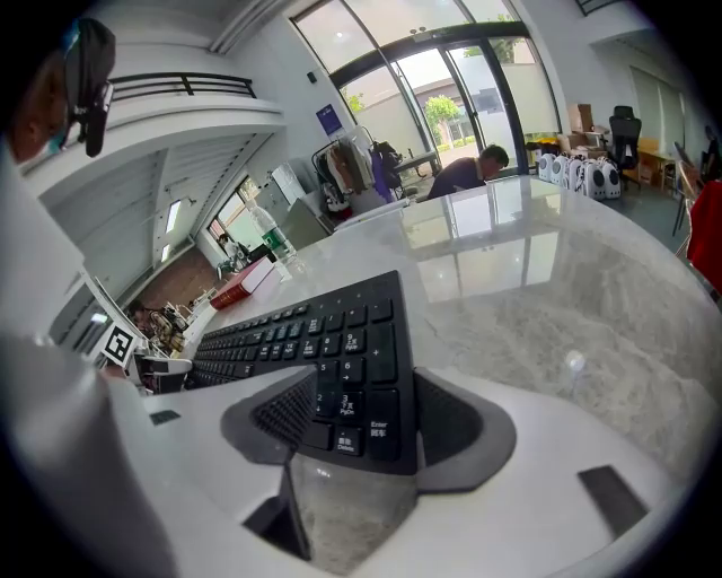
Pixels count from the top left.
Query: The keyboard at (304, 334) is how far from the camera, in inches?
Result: Approximately 4.9 inches.
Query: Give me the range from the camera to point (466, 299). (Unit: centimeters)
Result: Approximately 13.7 centimeters.
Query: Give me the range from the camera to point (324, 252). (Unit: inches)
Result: Approximately 16.7 inches.
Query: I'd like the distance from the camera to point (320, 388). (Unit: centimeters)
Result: Approximately 10.1 centimeters.
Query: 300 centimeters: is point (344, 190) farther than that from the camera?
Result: No.
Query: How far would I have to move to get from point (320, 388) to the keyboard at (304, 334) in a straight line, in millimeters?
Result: Approximately 43 millimeters.
